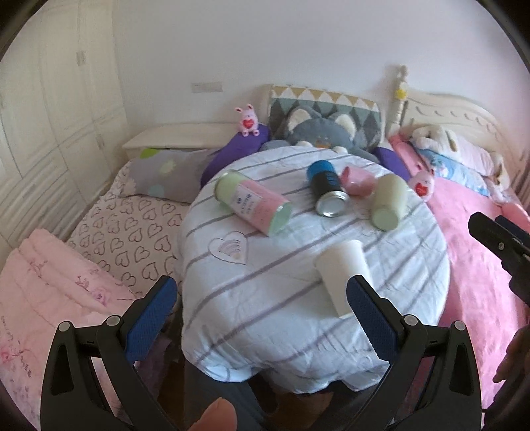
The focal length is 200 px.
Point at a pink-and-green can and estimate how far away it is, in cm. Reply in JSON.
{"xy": [253, 202], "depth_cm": 30.9}
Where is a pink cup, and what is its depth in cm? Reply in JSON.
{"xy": [359, 181], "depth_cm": 37.5}
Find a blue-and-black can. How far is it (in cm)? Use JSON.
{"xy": [326, 189], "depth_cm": 34.1}
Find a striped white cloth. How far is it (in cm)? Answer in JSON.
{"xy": [265, 298], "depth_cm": 25.5}
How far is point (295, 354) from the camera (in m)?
0.207
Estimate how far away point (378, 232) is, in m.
0.336
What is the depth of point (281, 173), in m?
0.466
